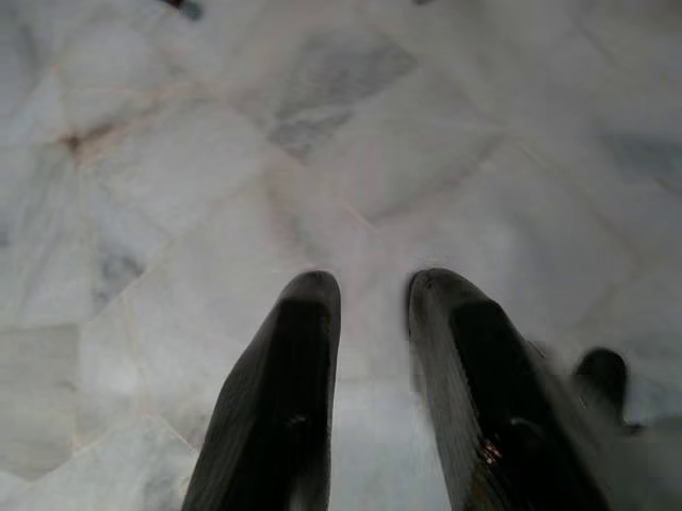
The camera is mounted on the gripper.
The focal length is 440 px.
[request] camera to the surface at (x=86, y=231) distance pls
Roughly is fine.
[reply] ~28 inches
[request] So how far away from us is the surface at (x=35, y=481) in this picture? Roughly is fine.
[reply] ~28 inches
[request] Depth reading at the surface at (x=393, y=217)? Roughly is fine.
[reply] ~26 inches
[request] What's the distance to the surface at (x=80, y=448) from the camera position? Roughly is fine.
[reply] ~27 inches
